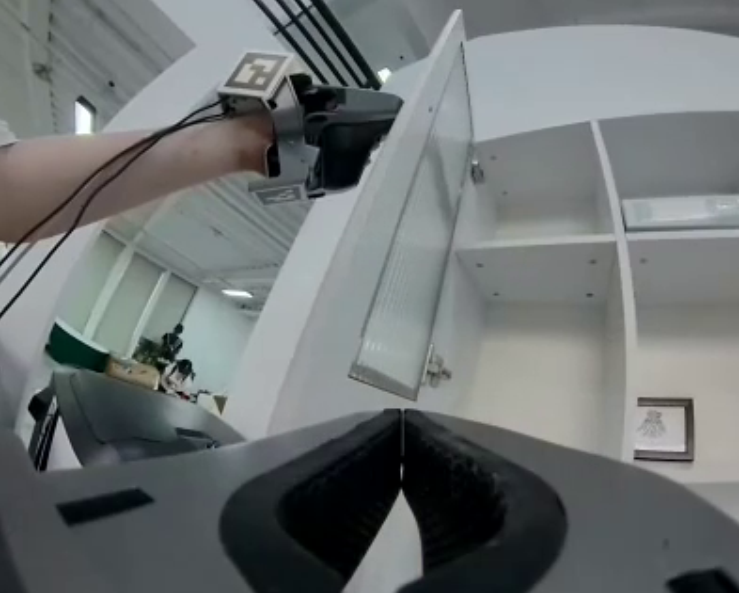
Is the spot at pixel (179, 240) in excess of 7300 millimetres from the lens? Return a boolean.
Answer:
false
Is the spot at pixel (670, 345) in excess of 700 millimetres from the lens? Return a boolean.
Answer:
false
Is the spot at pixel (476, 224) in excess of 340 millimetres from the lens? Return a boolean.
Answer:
true
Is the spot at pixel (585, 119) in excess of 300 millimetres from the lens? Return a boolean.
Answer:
true
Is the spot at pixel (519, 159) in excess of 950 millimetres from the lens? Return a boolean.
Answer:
false
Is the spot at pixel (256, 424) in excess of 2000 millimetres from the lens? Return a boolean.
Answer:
false
